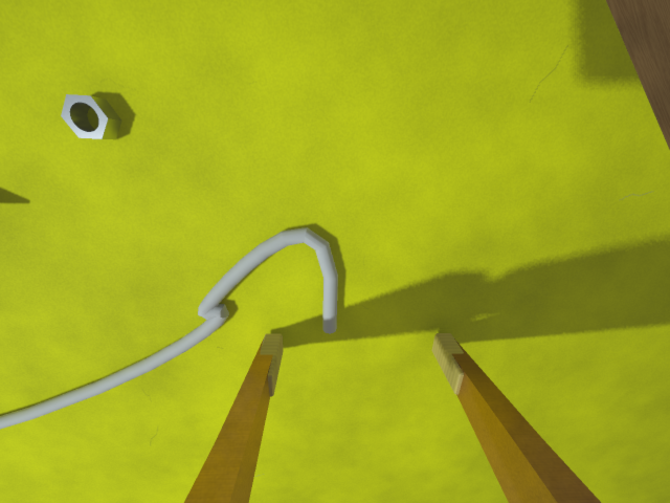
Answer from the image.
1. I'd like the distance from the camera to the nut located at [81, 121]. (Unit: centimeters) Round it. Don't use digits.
Nine centimetres.
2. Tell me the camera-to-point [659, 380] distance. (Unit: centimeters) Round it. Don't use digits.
Fifteen centimetres.
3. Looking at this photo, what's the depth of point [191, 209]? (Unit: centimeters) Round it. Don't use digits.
Ten centimetres.
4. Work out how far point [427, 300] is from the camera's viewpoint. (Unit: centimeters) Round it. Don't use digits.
Thirteen centimetres.
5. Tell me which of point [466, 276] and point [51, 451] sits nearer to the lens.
Point [466, 276].
